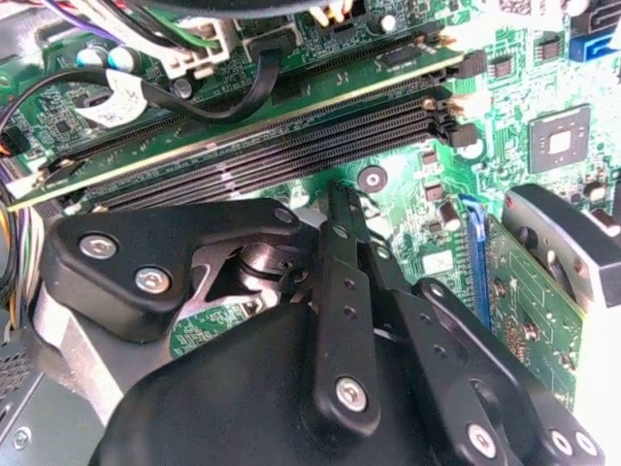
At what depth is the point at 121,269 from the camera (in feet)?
0.239

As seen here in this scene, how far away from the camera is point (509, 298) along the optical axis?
0.147m

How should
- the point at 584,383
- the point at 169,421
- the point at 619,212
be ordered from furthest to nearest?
the point at 619,212 → the point at 584,383 → the point at 169,421

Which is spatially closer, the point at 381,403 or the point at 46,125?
the point at 381,403

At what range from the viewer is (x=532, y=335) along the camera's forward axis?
0.435ft

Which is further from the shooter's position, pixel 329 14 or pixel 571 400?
pixel 571 400

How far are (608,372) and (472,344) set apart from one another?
4.7 centimetres

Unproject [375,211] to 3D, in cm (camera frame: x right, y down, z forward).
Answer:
(2.8, -0.8, 16.0)

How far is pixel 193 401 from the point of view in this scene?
6.0 centimetres

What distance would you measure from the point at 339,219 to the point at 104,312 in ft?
0.241

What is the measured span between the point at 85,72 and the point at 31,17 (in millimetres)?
31

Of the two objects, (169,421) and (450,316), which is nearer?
(169,421)

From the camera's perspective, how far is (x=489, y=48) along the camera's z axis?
0.415 ft

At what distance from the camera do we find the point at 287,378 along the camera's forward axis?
0.071 metres

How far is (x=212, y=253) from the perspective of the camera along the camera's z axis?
9.7 cm

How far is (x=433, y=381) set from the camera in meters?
0.074

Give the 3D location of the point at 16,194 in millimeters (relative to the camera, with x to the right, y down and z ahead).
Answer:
(-100, -12, 129)

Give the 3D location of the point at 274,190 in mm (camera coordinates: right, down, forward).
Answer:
(-14, -16, 155)

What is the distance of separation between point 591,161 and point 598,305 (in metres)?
0.079

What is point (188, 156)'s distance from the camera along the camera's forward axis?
13.7cm

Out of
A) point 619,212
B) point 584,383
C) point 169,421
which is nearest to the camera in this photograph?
point 169,421

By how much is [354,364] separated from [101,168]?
0.093m
